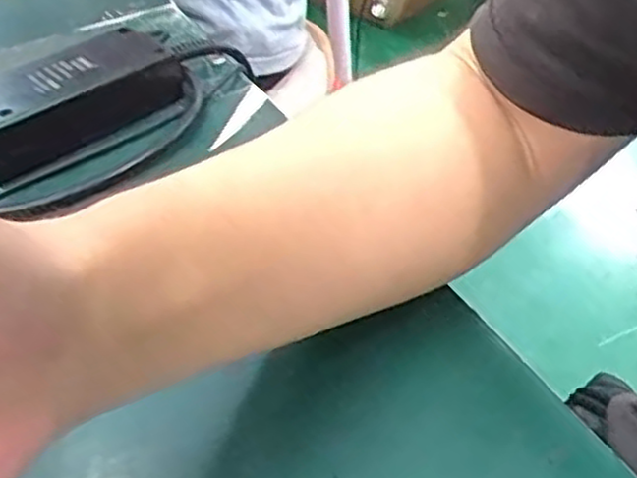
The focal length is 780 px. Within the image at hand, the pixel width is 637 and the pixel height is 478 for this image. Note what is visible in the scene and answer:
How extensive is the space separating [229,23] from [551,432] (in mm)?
636

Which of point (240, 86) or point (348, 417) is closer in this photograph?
point (348, 417)

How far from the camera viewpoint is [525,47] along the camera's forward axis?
0.993 ft

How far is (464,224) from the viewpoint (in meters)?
0.303

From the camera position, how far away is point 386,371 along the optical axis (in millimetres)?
293

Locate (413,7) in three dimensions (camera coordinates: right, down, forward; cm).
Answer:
(22.7, -55.3, 185.5)

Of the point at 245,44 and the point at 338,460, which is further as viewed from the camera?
the point at 245,44

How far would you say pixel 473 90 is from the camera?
326mm

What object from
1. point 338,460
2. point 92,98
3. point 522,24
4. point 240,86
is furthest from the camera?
point 240,86

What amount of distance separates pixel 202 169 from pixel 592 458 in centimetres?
16.0

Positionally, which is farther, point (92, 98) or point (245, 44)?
point (245, 44)

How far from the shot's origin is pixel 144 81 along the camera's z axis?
423 millimetres

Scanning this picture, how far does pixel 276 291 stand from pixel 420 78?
0.421ft

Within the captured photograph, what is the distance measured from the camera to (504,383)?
286mm

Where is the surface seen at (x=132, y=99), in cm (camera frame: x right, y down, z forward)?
(-10.0, -7.5, 42.0)

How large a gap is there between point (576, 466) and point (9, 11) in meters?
0.527

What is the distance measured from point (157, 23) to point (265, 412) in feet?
1.115

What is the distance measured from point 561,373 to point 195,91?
0.311 metres

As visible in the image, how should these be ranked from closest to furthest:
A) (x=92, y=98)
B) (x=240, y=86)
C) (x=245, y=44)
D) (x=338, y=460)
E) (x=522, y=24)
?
(x=338, y=460) → (x=522, y=24) → (x=92, y=98) → (x=240, y=86) → (x=245, y=44)

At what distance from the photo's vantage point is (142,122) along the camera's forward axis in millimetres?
423

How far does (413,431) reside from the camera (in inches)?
10.77

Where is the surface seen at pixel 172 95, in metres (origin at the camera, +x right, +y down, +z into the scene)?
(-0.082, -0.080, 0.437)

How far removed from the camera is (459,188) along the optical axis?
11.77 inches
